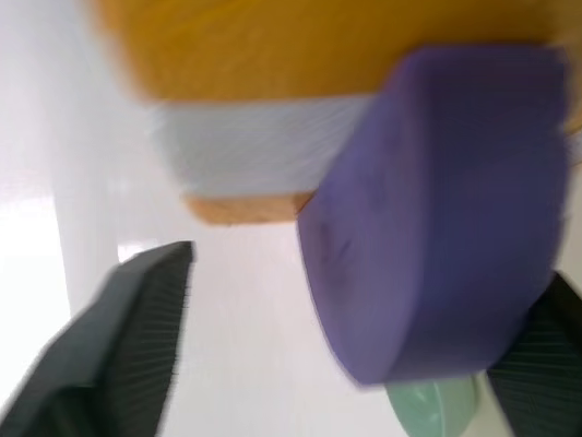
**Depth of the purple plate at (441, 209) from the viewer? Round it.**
About 6 cm.

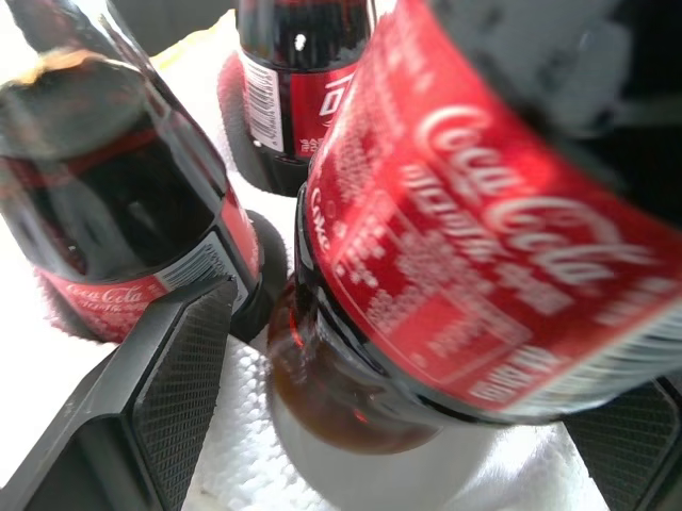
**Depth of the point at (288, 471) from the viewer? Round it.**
About 9 cm.

